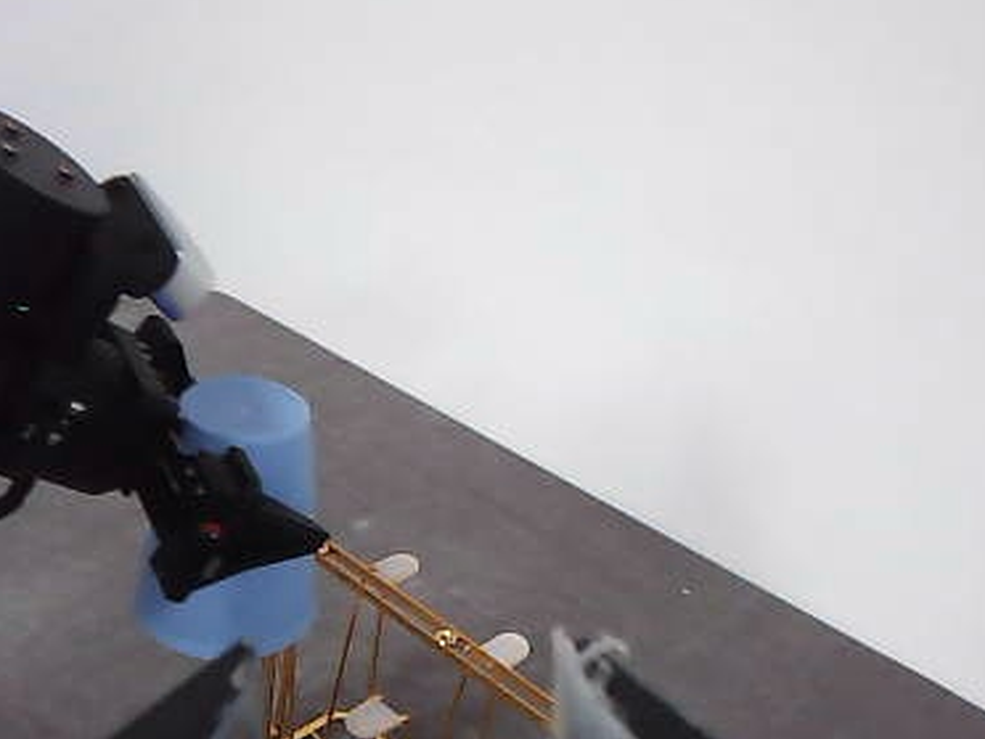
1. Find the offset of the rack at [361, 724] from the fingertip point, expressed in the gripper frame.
left by 3.2 centimetres; down by 25.6 centimetres; forward by 36.1 centimetres
